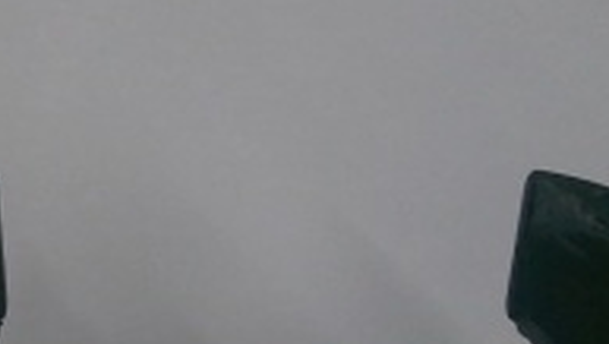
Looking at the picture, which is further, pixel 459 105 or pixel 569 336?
pixel 459 105

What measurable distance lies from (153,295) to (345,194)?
0.185 feet

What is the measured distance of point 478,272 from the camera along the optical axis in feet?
0.548

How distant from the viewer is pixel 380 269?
0.158 metres

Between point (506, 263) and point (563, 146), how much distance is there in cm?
5.4

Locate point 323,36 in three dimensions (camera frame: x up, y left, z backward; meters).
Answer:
(0.041, -0.005, -0.209)

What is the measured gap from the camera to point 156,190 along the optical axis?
0.151 meters

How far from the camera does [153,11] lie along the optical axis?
0.192 m

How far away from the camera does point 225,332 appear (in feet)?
0.442

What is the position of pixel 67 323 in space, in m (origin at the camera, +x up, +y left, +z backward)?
(-0.029, 0.045, -0.125)

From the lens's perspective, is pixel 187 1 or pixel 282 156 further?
pixel 187 1

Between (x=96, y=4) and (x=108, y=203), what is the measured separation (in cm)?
7.0

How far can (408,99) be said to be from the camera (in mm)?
201

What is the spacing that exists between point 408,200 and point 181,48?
0.072 m

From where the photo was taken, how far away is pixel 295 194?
0.164 metres

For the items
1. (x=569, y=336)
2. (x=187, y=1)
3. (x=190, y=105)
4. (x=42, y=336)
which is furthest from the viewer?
(x=187, y=1)

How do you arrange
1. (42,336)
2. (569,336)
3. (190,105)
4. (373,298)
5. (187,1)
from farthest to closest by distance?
1. (187,1)
2. (190,105)
3. (373,298)
4. (42,336)
5. (569,336)

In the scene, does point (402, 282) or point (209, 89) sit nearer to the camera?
point (402, 282)

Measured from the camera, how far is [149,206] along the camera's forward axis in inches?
5.84

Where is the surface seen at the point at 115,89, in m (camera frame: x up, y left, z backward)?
(0.021, 0.048, -0.167)

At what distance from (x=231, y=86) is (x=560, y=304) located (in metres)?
0.112

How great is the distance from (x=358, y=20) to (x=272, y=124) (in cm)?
6.0

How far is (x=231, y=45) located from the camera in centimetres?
19.3
